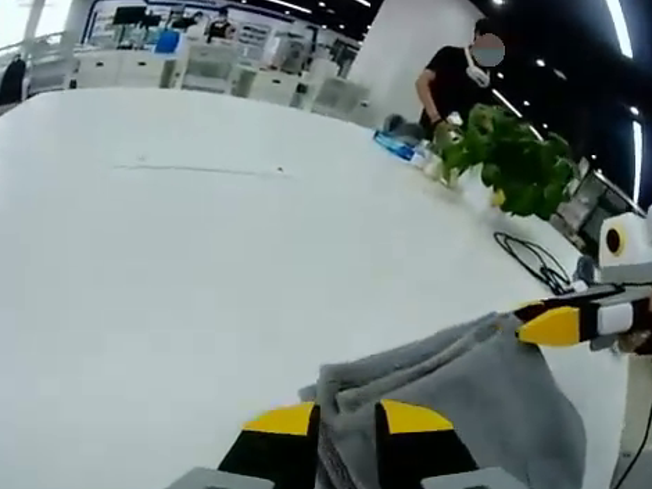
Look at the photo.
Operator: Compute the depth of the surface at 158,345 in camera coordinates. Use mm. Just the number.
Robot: 151
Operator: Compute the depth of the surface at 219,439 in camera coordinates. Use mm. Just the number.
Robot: 120
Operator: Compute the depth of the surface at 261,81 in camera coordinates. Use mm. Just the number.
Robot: 2221
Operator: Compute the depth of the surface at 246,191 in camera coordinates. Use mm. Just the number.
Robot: 339
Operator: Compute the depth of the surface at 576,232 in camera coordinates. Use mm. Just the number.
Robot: 4526
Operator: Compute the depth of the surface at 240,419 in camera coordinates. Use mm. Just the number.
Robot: 134
